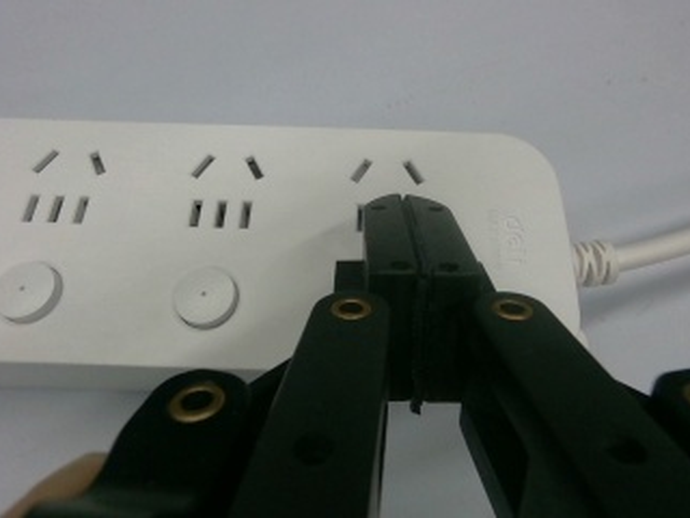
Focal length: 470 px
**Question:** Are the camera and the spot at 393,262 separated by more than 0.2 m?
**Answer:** No.

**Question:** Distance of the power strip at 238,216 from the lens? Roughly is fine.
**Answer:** Around 0.12 m.

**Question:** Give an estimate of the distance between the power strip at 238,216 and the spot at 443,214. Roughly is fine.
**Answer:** Around 0.05 m.

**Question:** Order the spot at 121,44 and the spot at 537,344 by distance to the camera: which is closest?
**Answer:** The spot at 537,344.

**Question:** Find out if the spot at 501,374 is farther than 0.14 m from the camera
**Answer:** No.

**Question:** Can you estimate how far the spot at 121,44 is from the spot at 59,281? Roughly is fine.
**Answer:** Around 0.12 m.

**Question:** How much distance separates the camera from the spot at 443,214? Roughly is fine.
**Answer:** Around 0.10 m.

